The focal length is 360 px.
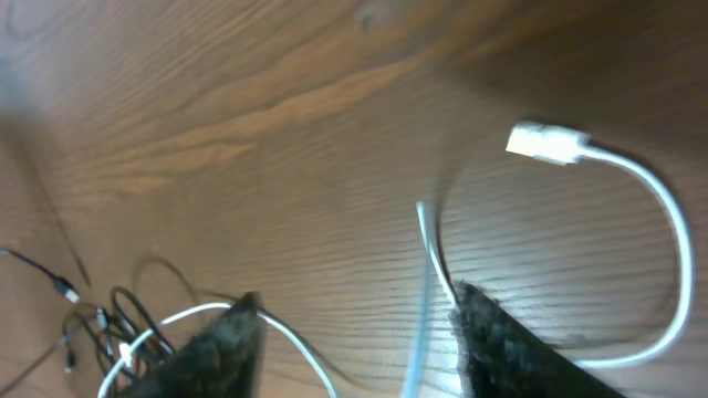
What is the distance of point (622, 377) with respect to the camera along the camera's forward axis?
15.7cm

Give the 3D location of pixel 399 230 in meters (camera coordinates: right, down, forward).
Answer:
(0.028, 0.019, 0.204)

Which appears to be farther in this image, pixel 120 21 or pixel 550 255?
pixel 120 21

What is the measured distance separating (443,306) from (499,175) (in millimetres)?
77

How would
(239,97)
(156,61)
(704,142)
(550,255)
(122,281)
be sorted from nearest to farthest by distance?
1. (704,142)
2. (550,255)
3. (239,97)
4. (156,61)
5. (122,281)

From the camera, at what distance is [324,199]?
0.747ft

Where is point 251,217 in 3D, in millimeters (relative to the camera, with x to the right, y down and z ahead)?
(-73, 15, 264)

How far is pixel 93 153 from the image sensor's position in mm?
372

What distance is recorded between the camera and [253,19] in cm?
23.6

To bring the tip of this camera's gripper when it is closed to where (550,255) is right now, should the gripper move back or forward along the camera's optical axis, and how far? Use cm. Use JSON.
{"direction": "forward", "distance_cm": 7.1}

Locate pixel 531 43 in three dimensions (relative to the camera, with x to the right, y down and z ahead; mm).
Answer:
(80, -68, 158)

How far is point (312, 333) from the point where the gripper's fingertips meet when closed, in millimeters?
167

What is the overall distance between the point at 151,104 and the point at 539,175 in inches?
11.99

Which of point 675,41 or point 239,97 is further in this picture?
point 239,97

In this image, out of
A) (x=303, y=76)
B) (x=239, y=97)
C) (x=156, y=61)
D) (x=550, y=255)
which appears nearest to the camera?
(x=550, y=255)

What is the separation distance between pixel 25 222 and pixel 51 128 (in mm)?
179

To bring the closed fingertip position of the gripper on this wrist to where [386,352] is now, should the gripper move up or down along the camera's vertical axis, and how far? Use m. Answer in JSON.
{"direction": "down", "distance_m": 0.060}

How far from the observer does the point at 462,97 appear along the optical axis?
17.6cm

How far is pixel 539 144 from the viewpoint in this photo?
0.162 metres

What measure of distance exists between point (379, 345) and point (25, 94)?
1.706 feet

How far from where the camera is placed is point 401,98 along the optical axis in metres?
0.192

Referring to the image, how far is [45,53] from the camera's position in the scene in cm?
39.4

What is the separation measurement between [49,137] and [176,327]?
28.7 cm

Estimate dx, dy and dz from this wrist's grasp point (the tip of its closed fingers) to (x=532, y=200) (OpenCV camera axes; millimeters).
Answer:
(85, -33, 72)

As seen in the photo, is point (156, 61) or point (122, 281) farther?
point (122, 281)

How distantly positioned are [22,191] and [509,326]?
2.094 ft

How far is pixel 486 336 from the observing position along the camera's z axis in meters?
0.076
